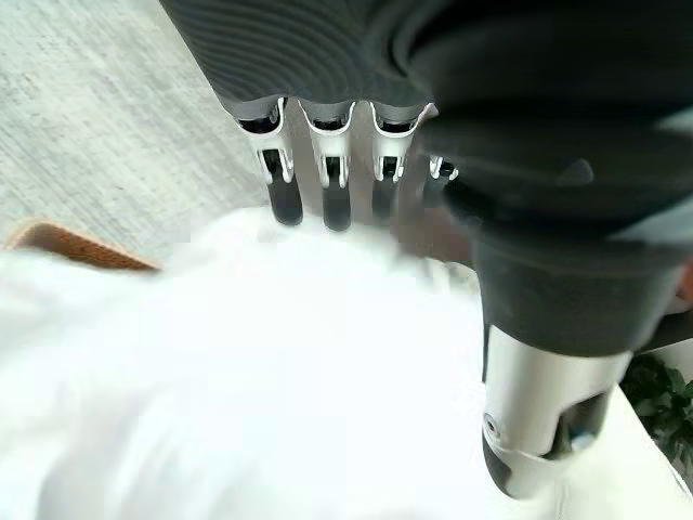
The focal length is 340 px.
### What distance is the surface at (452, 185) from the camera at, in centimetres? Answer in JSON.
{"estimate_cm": 7.5}

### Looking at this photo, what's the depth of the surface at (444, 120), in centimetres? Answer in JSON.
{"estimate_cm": 6.4}

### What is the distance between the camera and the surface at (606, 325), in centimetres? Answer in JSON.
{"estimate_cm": 6.7}

